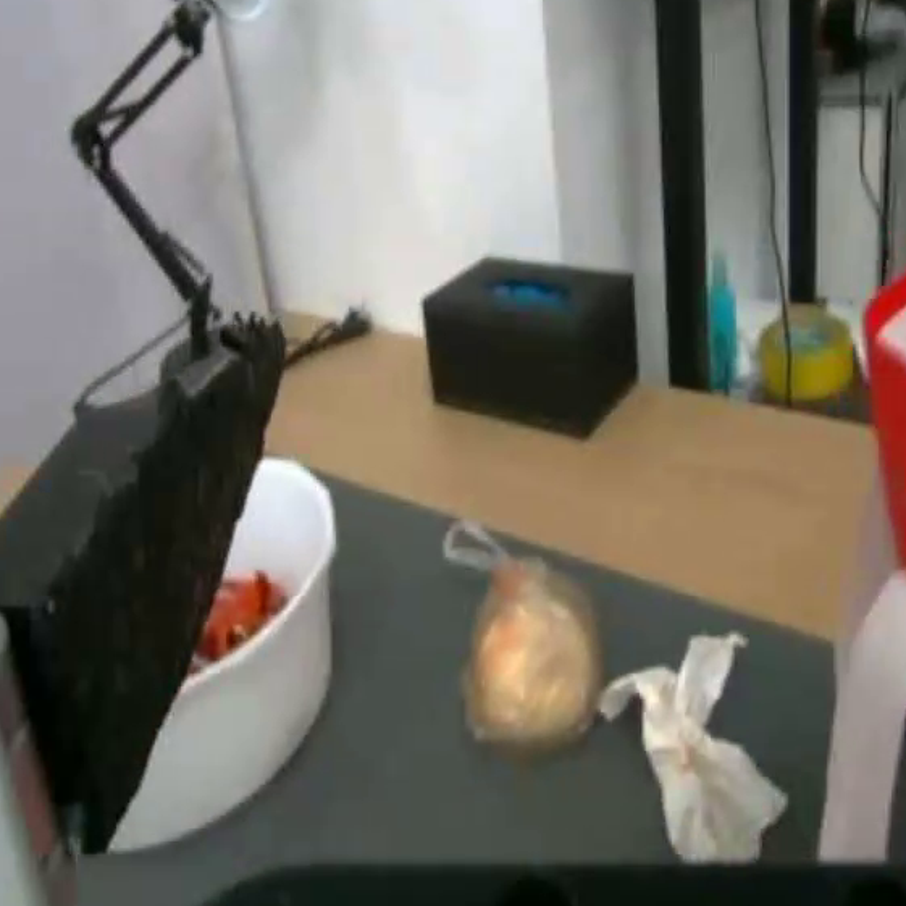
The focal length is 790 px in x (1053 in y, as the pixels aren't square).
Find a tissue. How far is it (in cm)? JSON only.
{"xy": [704, 742], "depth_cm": 45.1}
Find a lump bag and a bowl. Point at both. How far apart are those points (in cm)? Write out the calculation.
Lump bag: at (525, 650), depth ≈ 48.9 cm
Bowl: at (268, 643), depth ≈ 46.1 cm
Gap in the image plane ≈ 15.0 cm
Depth gap = 48.9 - 46.1 = 2.8 cm
Straight-line distance = sqrt(gap in the image plane^2 + depth gap^2) = sqrt(15.0^2 + 2.8^2) = 15.3 cm
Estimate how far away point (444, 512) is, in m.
0.717
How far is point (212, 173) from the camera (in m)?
1.141
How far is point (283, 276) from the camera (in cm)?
120.5
